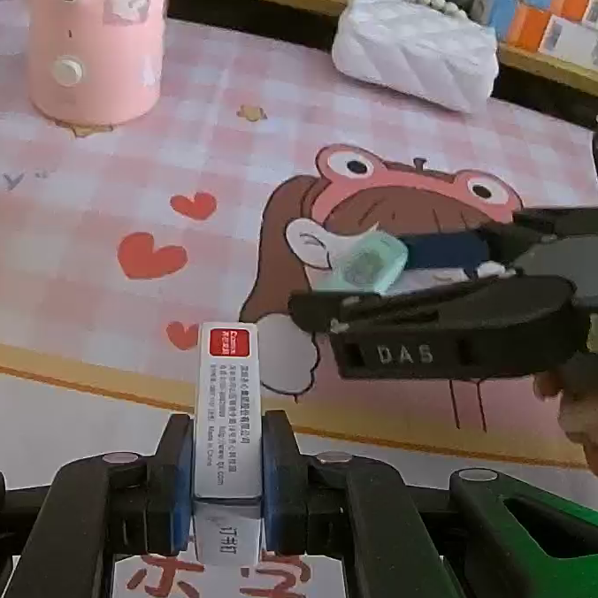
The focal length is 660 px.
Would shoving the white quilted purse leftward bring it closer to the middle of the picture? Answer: yes
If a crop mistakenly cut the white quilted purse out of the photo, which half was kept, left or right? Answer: left
